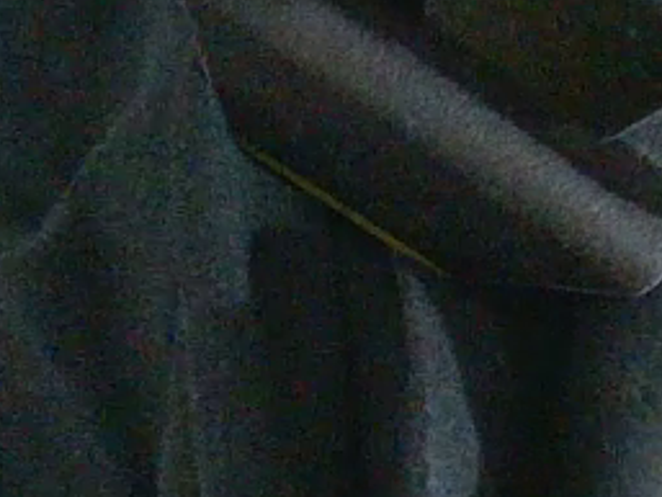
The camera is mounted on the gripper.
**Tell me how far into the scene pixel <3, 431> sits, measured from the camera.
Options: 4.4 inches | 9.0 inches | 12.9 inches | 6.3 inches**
6.3 inches

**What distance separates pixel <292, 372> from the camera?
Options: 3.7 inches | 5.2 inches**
5.2 inches

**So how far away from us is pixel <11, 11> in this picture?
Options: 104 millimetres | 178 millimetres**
178 millimetres

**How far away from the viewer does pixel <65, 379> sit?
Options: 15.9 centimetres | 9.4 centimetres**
15.9 centimetres

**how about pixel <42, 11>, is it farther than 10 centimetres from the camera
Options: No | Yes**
Yes

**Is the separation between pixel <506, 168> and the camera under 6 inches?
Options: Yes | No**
Yes

